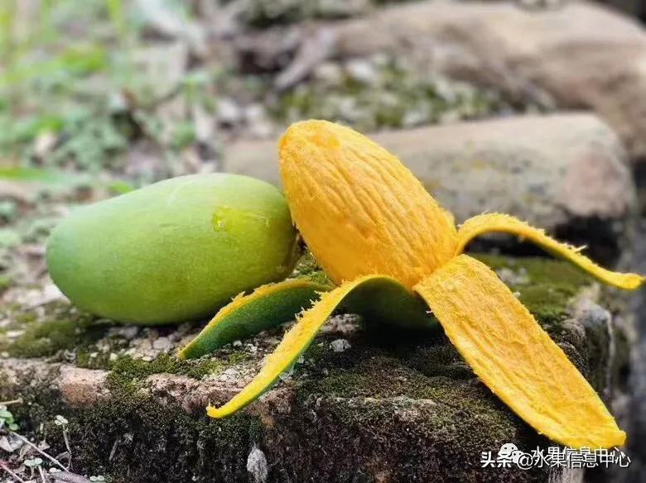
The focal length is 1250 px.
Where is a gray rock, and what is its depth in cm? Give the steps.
Pixel: (499, 166)
Edges: (228, 153), (629, 173)
Apparent size = √((629 − 228)² + (173 − 153)²) = 401 px
True size ≈ 24.0 cm
Depth = focal length × true size / apparent size = 1250 × 24.0 / 401 = 74.8 cm
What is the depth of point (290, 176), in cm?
53.1
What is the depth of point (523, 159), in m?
0.744
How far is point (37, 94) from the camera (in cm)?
94.9
